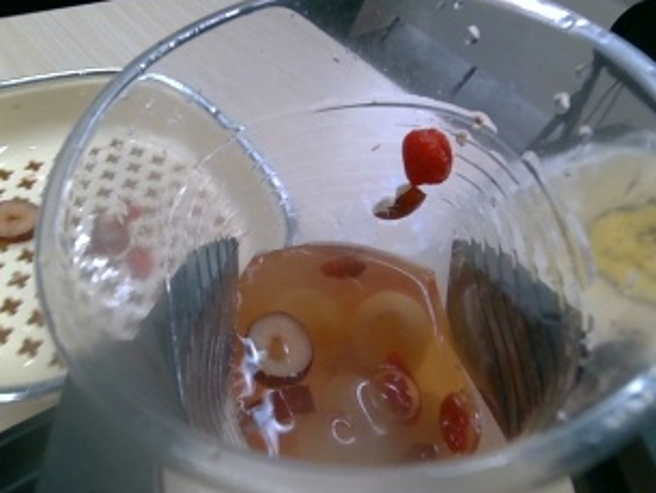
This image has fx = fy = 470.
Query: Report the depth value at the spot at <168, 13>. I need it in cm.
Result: 51.3cm
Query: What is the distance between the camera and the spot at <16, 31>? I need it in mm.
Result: 425mm
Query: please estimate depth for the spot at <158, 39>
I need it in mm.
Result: 477mm
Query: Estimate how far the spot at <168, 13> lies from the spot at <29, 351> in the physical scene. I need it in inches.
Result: 16.3in
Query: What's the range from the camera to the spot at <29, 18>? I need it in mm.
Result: 442mm
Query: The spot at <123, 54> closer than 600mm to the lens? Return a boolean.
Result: True
